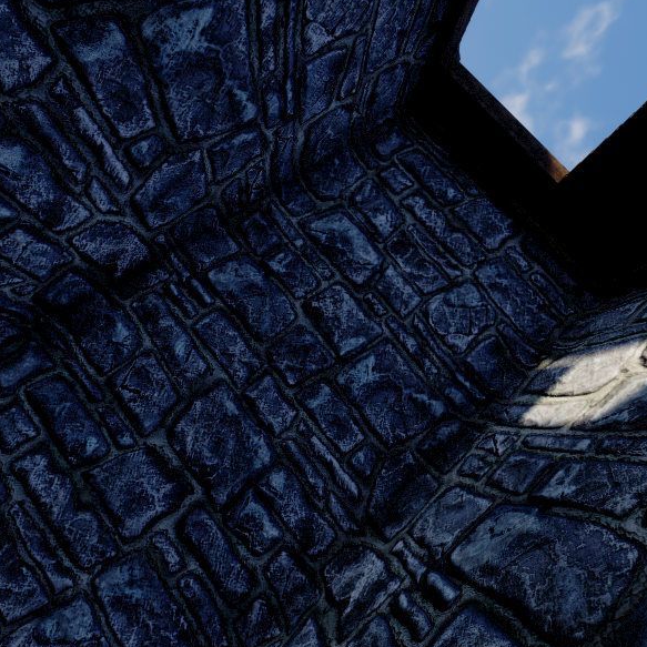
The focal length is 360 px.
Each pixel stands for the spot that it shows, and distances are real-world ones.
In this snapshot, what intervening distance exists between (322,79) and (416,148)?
150cm

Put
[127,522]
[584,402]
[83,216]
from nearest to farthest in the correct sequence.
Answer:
1. [584,402]
2. [83,216]
3. [127,522]

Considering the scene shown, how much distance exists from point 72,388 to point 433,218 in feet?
11.9

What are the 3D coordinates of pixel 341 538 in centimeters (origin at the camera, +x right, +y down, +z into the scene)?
(14, 164, 267)

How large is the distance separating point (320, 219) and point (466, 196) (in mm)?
1621

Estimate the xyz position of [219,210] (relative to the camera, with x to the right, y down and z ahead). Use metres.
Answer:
(-0.95, -1.03, 3.31)

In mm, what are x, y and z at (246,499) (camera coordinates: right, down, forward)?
(-586, 1366, 2734)

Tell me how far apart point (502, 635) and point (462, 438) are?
70.2 inches

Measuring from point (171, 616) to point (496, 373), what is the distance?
3.19 m

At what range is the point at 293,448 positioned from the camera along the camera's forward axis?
2.87 meters

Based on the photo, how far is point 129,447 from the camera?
2781 mm

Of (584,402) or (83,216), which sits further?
(83,216)

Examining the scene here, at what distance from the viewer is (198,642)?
2441mm

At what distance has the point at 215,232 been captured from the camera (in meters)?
3.37

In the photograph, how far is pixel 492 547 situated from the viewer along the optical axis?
160cm

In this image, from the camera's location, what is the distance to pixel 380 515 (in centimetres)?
269

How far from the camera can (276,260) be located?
3374 millimetres

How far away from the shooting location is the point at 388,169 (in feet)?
12.5

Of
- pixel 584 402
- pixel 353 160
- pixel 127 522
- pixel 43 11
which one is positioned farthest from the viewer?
pixel 353 160

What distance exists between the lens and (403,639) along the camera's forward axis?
4.93 ft

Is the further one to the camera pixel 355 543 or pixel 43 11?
pixel 355 543

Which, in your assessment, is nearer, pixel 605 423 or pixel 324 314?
pixel 605 423

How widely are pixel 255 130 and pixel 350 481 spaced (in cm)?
288
